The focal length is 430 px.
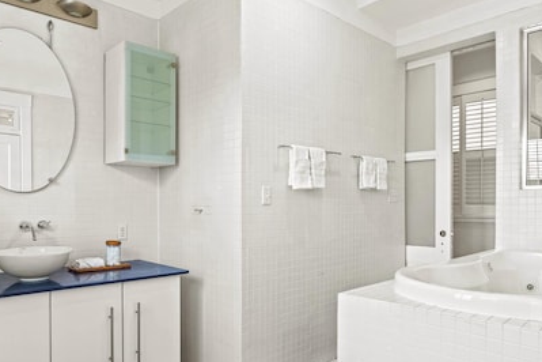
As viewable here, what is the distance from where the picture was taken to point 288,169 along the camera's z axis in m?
2.69

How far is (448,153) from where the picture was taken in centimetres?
347

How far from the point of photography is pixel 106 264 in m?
2.47

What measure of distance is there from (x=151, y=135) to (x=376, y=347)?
1808mm

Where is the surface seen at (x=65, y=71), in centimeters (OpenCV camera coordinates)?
(-124, -66, 257)

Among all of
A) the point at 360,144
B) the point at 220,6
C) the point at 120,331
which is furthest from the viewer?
the point at 360,144

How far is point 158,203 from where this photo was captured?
2981 mm

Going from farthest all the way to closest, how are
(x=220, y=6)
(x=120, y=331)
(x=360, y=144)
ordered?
(x=360, y=144) → (x=220, y=6) → (x=120, y=331)

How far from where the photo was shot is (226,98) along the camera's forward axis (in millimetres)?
2535

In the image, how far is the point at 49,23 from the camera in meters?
2.52

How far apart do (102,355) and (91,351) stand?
0.06 metres

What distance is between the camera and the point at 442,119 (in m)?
3.52

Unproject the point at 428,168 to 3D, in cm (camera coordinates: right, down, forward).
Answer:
(127, -10, 362)

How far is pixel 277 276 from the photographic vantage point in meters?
2.60

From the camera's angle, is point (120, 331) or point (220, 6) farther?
point (220, 6)

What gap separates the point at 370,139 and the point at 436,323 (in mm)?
1970

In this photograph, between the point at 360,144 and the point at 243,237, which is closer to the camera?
the point at 243,237

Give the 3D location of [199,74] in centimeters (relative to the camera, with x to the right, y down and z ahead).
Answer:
(-46, -67, 274)

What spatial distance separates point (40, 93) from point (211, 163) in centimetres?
106

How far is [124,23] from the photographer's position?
2.87m

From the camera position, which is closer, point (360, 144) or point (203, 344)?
point (203, 344)

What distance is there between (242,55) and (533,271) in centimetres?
218

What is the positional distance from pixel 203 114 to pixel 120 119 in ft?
1.65
